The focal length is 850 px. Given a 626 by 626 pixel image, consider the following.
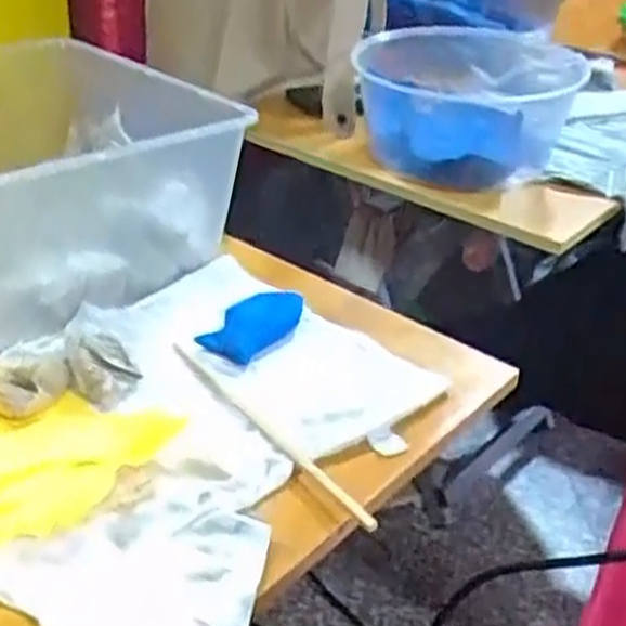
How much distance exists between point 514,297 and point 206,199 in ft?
2.04

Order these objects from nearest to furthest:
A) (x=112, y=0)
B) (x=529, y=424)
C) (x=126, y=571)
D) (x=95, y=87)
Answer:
(x=126, y=571) → (x=95, y=87) → (x=112, y=0) → (x=529, y=424)

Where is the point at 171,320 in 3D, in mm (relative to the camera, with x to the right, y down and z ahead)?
(-107, 5, 642)

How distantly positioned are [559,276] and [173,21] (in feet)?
1.96

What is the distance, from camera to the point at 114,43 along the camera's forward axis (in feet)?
3.40

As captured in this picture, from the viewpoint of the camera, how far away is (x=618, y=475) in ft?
4.34

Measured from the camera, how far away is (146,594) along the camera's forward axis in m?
0.44

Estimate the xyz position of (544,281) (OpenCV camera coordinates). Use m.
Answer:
(0.316, -0.044, 1.161)

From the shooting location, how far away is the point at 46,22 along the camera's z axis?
96.1 centimetres

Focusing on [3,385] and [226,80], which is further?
[226,80]

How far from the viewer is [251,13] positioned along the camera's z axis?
3.092 ft

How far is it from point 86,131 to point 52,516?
1.522 ft

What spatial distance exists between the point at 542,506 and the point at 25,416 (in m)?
0.87

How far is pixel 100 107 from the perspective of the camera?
813 millimetres

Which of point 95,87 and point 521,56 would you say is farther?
point 521,56

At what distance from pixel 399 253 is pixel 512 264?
0.510ft

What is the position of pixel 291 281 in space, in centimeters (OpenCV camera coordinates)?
(-1.8, -2.7, 71.9)

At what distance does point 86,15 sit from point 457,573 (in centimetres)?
85.0

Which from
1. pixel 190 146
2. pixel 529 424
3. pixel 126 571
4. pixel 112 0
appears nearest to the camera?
pixel 126 571

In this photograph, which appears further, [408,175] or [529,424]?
[529,424]

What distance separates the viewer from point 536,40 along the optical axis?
1.04m

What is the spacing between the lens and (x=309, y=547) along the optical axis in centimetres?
49.1

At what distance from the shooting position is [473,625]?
1054mm
